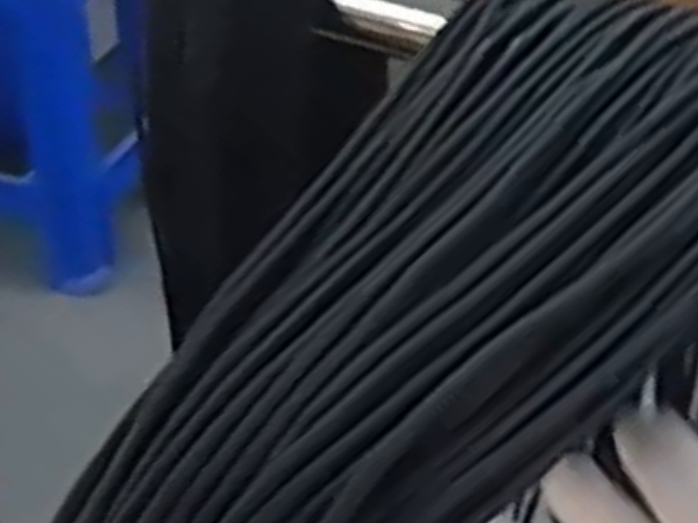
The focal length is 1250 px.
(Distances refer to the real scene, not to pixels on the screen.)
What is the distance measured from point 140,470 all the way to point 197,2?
0.382 m

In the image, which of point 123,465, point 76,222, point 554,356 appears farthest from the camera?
point 76,222

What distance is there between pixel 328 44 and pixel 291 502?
1.239 feet

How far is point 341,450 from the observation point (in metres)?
0.257

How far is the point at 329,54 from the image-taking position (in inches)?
23.39

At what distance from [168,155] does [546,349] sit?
347 millimetres

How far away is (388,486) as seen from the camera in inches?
10.02

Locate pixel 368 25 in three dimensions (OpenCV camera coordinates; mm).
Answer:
(9, -112, 596)

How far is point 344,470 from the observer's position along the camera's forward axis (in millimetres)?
252

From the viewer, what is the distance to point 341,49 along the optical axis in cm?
59.4

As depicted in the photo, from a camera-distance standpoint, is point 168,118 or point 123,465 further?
point 168,118

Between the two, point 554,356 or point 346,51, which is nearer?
point 554,356

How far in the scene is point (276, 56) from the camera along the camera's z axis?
23.30 inches

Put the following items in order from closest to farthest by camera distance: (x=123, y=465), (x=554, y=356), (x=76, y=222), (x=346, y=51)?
(x=123, y=465) < (x=554, y=356) < (x=346, y=51) < (x=76, y=222)

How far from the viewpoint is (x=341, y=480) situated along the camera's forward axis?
25.0 centimetres

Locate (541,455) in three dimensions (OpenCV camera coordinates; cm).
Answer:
(4.1, 4.2, 27.9)

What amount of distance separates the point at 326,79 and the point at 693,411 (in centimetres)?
26.3

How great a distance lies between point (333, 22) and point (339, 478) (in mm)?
374

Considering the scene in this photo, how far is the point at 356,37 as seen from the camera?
0.593 m

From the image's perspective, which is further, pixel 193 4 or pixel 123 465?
pixel 193 4

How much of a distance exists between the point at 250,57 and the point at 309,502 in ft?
1.246

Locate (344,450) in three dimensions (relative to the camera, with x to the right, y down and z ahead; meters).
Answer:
(-0.001, 0.038, 0.257)

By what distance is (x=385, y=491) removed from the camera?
0.831 ft
